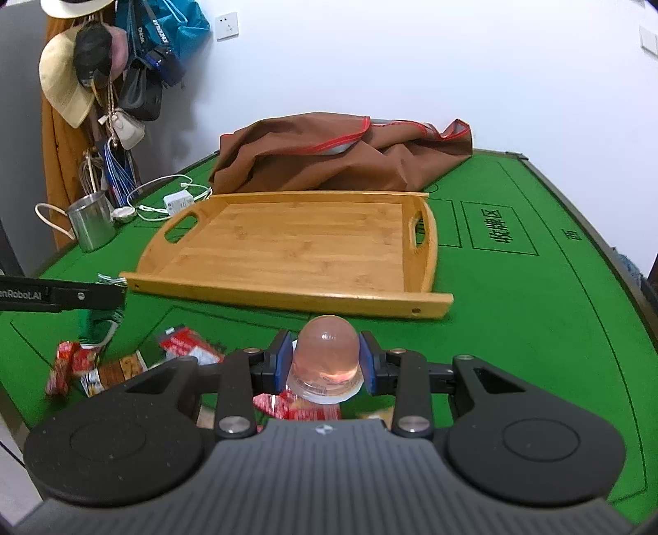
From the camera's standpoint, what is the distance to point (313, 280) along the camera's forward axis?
320 millimetres

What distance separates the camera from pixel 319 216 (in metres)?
0.45

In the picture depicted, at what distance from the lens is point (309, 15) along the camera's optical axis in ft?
2.28

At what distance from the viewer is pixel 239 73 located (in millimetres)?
854

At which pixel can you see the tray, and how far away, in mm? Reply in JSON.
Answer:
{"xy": [296, 250], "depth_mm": 369}

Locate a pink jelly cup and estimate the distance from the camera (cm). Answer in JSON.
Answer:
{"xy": [327, 349], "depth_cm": 13.4}

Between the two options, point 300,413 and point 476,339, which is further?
point 476,339

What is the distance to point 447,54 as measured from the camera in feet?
2.17

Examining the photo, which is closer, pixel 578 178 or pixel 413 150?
pixel 413 150

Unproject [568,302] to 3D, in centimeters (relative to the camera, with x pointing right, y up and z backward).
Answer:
(26.9, -4.4, -25.7)

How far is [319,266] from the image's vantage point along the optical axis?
13.39 inches

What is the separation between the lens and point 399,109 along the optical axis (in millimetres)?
796

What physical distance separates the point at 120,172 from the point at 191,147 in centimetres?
33.6

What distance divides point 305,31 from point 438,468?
3.300ft

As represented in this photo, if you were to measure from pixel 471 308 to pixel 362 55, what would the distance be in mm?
790

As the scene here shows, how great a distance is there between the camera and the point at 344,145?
1.500 ft

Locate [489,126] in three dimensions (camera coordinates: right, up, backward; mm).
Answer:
(479, 396, -736)

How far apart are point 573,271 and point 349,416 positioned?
1.103 feet

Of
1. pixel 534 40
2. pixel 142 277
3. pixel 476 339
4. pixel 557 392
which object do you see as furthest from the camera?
pixel 534 40
